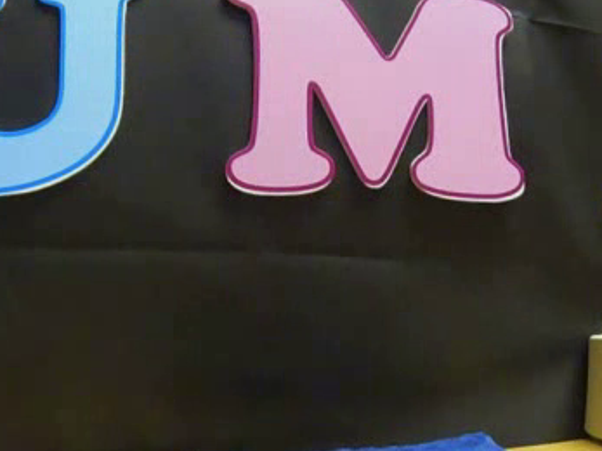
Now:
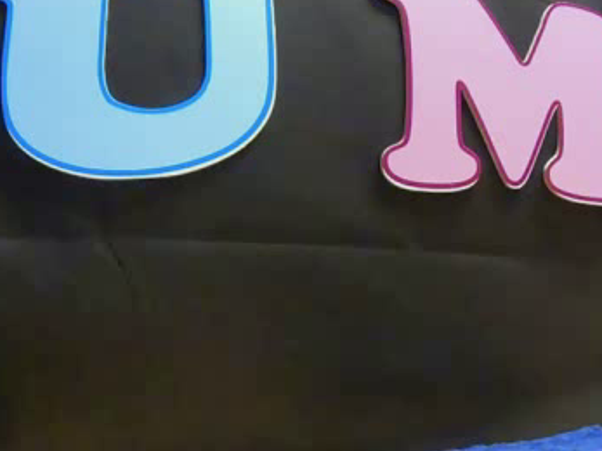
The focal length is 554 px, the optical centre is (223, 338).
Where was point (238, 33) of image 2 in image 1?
[90, 55]
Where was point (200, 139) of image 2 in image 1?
[52, 157]
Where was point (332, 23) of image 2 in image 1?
[186, 35]
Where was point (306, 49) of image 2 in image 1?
[160, 62]
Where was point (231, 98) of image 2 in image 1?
[80, 116]
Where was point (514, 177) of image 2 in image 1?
[374, 176]
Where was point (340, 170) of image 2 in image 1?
[188, 178]
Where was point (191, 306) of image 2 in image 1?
[53, 309]
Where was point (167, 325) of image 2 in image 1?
[34, 327]
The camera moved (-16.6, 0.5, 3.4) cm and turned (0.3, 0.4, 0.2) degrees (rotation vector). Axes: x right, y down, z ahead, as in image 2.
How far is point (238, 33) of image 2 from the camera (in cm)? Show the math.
Same point in image 1: (90, 55)
Lens distortion: too large to triangulate
Depth by eye ≈ 49.7 cm
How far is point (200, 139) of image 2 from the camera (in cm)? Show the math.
Same point in image 1: (52, 157)
Lens distortion: too large to triangulate
Depth by eye ≈ 52.4 cm
